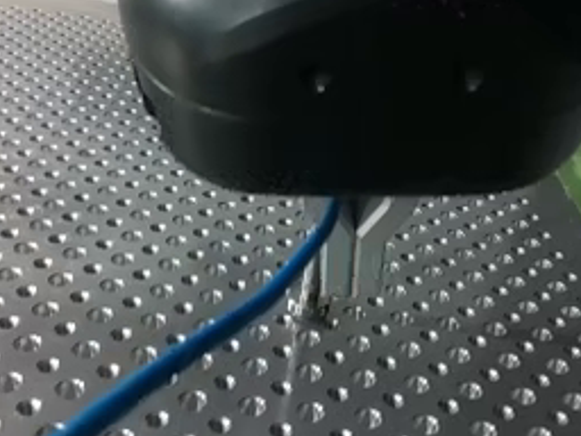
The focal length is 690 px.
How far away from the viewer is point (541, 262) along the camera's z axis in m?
0.35

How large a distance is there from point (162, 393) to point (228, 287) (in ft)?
0.22

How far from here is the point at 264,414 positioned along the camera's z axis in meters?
0.23

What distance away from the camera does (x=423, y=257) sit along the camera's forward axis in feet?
1.09

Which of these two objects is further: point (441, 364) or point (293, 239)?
point (293, 239)

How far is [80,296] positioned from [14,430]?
0.239 feet

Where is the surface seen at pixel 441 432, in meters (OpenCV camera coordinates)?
(0.051, 0.073, 0.231)

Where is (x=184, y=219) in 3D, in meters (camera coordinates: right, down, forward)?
(-0.051, 0.001, 0.336)

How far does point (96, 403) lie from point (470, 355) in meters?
0.14

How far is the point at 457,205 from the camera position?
38.8 centimetres

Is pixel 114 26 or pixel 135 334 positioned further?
pixel 114 26

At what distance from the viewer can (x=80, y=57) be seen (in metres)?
0.52

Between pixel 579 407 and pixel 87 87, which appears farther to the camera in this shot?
pixel 87 87

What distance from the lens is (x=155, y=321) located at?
266mm

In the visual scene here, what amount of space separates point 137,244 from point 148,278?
2.8cm

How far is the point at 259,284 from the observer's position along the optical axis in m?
0.29

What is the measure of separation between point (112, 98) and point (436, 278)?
25.5 cm

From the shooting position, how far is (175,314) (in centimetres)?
26.8

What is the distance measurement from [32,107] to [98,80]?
0.07m

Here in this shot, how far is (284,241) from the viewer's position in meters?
0.33

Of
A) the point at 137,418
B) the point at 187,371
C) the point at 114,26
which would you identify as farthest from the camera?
the point at 114,26

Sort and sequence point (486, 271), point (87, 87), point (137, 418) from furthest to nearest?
point (87, 87)
point (486, 271)
point (137, 418)

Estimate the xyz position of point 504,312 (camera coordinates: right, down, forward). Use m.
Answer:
(0.094, 0.041, 0.301)
